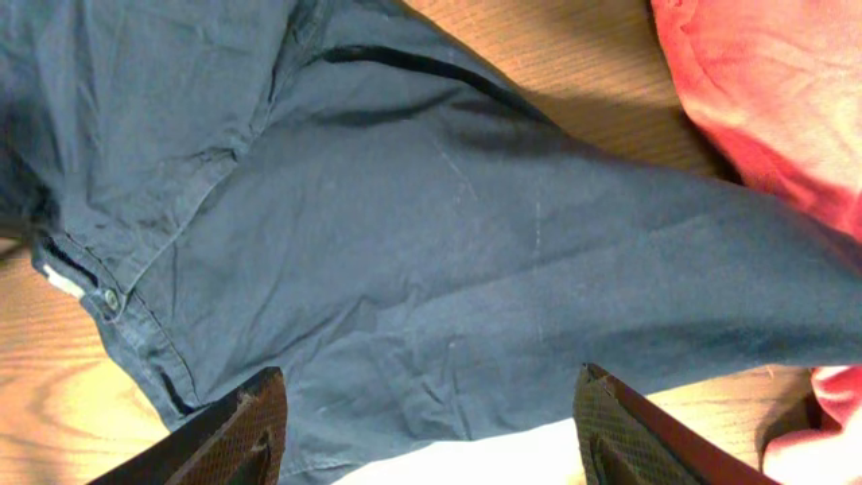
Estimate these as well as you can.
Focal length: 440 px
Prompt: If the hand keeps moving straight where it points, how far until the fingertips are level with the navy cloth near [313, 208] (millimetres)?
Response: ~204 mm

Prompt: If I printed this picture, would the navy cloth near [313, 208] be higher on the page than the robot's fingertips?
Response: Yes

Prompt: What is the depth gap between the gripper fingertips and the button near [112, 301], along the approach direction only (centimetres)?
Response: ~22.6 cm

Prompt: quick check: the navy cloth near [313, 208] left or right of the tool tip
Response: Left

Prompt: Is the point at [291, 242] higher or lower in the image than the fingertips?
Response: Higher

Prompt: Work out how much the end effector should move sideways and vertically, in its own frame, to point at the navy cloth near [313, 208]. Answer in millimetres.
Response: 78 mm left, then 31 mm down

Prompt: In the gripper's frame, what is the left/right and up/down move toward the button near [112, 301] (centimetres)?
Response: 25.8 cm left, then 12.0 cm down

